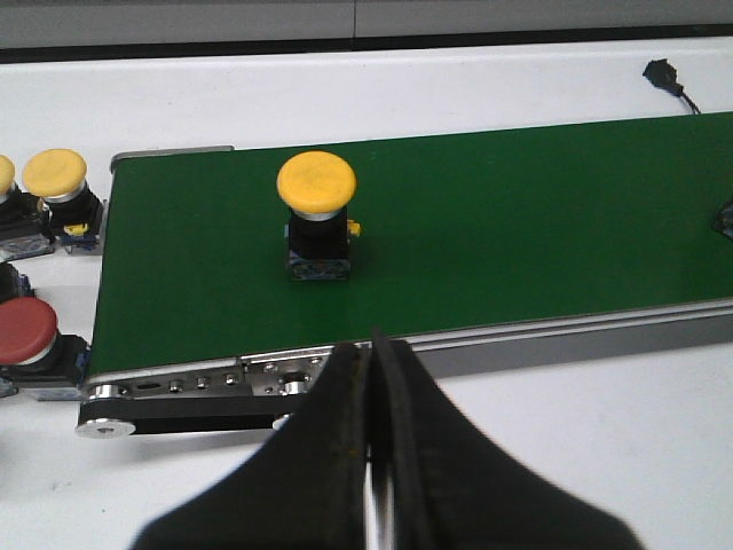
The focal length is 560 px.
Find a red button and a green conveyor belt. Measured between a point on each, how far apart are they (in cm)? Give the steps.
Red button: at (26, 317), depth ≈ 29.9 cm
Green conveyor belt: at (505, 226), depth ≈ 35.5 cm
Offset across the image ≈ 27.2 cm
Depth offset = 35.5 - 29.9 = 5.6 cm
Total distance = sqrt(offset across the image^2 + depth offset^2) = sqrt(27.2^2 + 5.6^2) = 27.8 cm
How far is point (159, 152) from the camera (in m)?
0.372
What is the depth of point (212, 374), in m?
0.298
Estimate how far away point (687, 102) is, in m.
0.520
